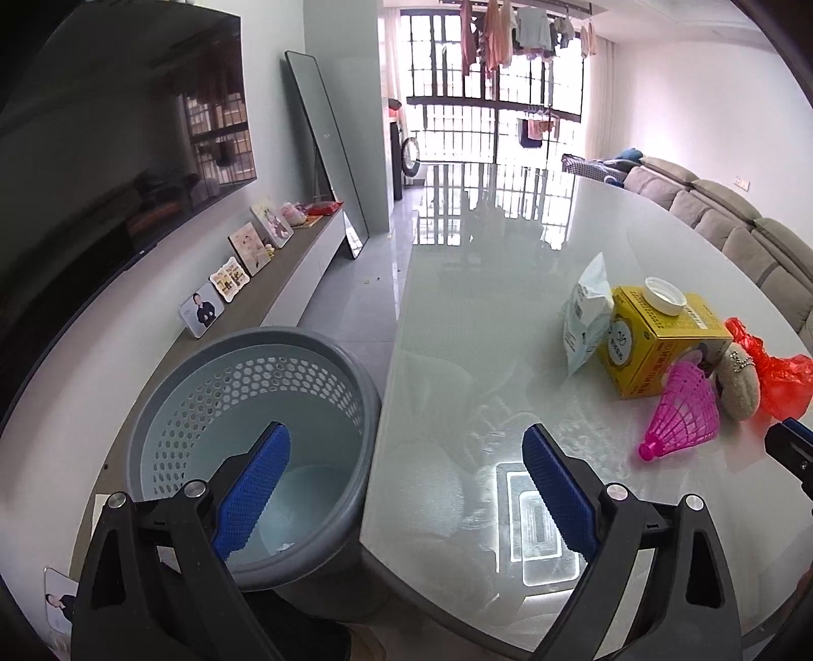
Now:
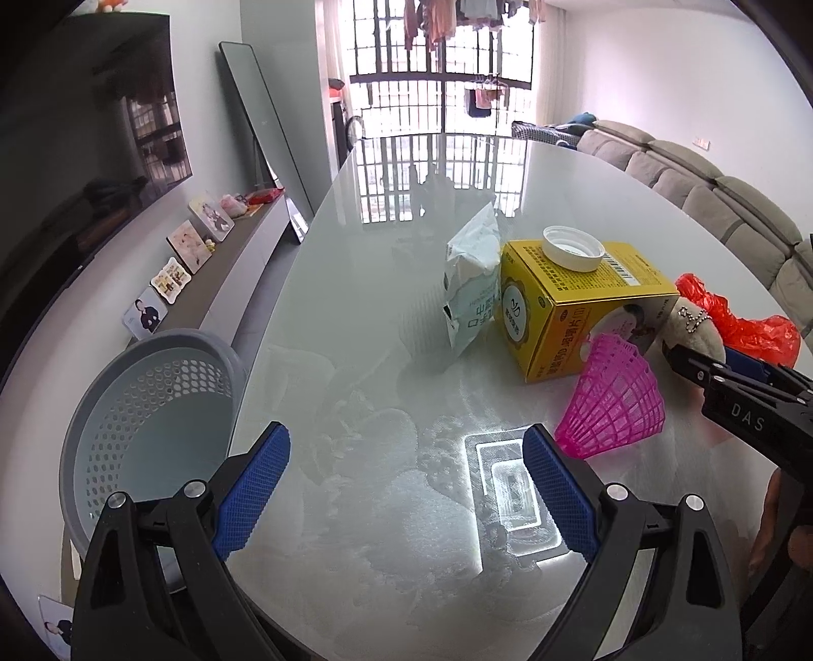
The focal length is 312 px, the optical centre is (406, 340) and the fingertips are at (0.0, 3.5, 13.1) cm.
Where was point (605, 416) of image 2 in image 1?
[681, 422]
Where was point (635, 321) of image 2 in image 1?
[702, 356]
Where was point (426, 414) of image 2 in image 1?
[552, 417]
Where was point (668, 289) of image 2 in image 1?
[725, 333]
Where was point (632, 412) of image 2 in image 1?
[699, 420]
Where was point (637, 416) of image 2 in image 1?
[701, 423]
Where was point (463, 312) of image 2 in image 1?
[590, 339]
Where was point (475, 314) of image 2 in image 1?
[594, 342]
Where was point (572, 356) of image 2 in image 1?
[656, 380]
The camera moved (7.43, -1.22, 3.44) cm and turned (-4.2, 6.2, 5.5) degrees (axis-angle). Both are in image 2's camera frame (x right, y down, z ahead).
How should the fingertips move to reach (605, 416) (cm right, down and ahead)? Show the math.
Same point in image 1: (681, 422)
Lens distortion: too large to triangulate
Depth by eye: about 13.3 cm
Right of the camera: about 10.2 cm
Down from the camera: about 3.9 cm
Offset = (right, down, depth) - fingertips = (10.2, 3.9, 13.3) - (0.0, 3.5, 13.1) = (10.2, 0.4, 0.2) cm
Is that point where the fingertips would close? no
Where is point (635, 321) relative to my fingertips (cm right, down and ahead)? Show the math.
Same point in image 1: (702, 356)
Lens distortion: too large to triangulate
Depth by eye: about 16.0 cm
Right of the camera: about 14.7 cm
Down from the camera: about -1.2 cm
Offset = (right, down, depth) - fingertips = (14.7, -1.2, 16.0) - (0.0, 3.5, 13.1) = (14.7, -4.7, 2.9) cm
Is that point where the fingertips would close? no
